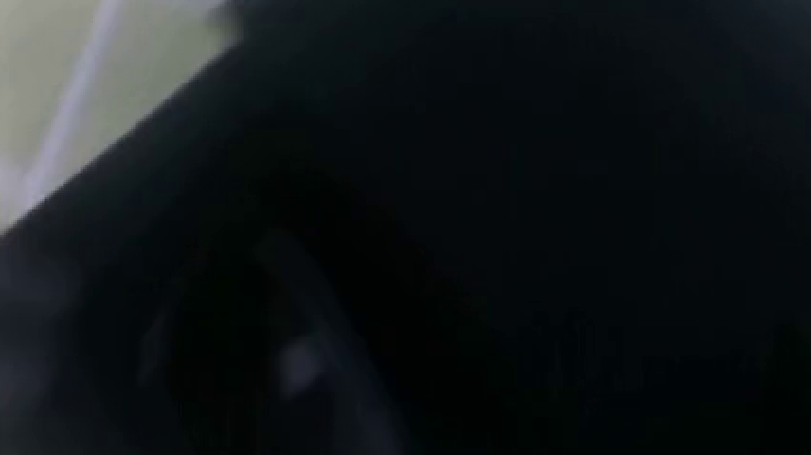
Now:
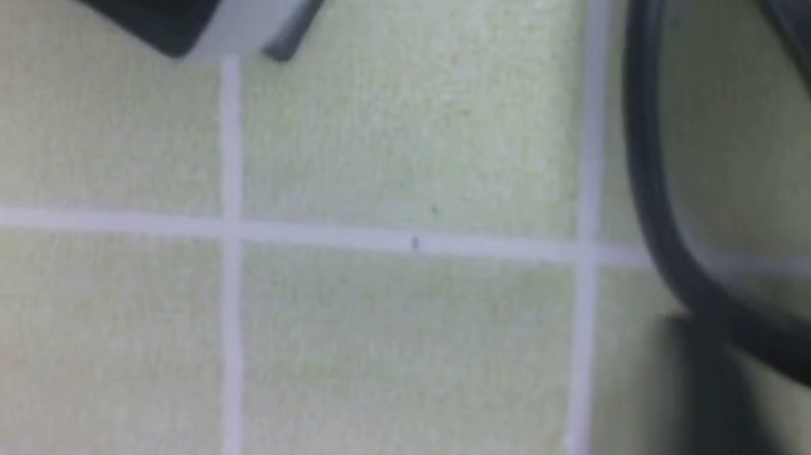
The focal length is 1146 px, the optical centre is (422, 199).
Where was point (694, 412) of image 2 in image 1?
on the gripper
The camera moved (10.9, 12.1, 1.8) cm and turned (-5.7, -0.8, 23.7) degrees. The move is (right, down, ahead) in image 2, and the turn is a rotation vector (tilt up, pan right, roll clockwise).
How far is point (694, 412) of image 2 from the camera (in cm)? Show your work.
In image 1: it moves with the camera, so can't triangulate
Depth by eye ≈ 9.5 cm
